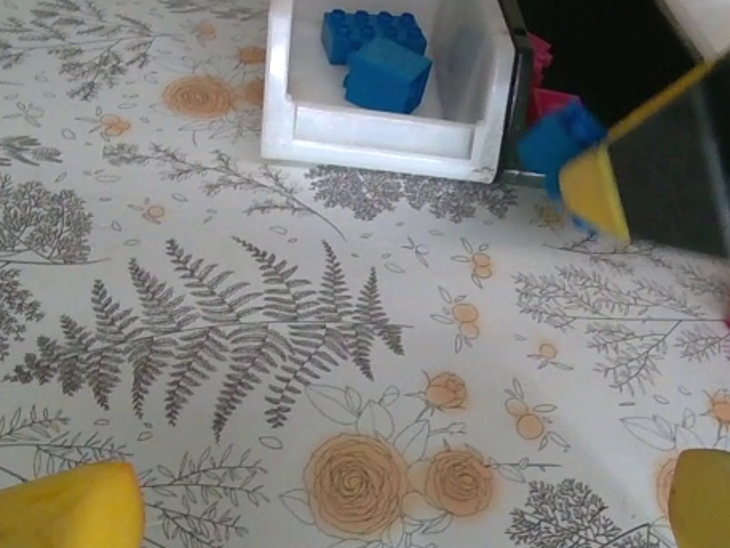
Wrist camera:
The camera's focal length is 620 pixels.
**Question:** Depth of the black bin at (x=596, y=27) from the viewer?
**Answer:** around 43.6cm

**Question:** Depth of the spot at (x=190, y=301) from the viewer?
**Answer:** around 27.6cm

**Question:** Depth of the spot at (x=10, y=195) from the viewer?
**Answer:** around 29.4cm

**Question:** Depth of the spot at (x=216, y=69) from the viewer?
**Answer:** around 38.1cm

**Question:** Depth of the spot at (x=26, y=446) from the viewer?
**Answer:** around 22.7cm

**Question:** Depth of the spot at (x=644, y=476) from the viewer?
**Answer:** around 26.1cm

